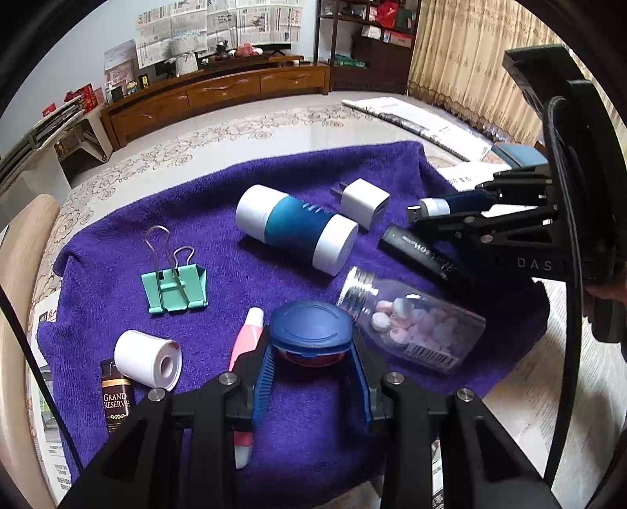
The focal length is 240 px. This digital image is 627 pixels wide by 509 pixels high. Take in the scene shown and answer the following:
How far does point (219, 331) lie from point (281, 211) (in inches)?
3.16

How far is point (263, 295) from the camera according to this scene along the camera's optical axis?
146 mm

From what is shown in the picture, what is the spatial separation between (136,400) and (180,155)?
291mm

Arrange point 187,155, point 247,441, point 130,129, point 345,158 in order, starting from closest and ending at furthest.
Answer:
1. point 247,441
2. point 345,158
3. point 187,155
4. point 130,129

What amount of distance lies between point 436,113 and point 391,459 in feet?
8.475

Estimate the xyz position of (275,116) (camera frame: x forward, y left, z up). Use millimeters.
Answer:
(329, 56, 254)

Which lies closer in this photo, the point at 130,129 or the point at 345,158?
the point at 345,158

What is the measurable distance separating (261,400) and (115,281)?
0.505 ft

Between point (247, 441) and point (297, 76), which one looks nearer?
point (247, 441)

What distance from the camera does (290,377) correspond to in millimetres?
120

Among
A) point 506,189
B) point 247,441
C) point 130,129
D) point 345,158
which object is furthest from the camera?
point 130,129

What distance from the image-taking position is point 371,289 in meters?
0.117

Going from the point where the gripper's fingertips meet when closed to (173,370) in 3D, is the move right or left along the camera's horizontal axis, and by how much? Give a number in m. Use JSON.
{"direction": "left", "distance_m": 0.075}

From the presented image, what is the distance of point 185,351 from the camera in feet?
0.405

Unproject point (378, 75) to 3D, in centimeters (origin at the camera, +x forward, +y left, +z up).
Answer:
(173.4, -67.9, 196.6)

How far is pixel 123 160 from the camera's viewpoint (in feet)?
0.890

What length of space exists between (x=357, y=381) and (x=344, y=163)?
17.8 cm

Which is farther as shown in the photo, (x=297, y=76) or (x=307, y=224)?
(x=297, y=76)

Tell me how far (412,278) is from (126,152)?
6.210 feet

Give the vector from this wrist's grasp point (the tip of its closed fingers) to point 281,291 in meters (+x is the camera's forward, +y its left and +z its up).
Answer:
(0.017, 0.018, 0.023)

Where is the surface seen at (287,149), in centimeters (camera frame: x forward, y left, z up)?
(26.0, 2.8, 14.6)

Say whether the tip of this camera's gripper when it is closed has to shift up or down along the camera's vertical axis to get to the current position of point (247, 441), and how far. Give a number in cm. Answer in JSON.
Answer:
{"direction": "down", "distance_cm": 4.6}

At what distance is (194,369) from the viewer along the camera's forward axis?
0.388ft

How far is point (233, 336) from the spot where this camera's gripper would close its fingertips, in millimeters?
44

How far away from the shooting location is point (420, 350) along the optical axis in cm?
11.2

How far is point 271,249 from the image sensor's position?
0.165 meters

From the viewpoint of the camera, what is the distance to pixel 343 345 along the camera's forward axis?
0.096 metres
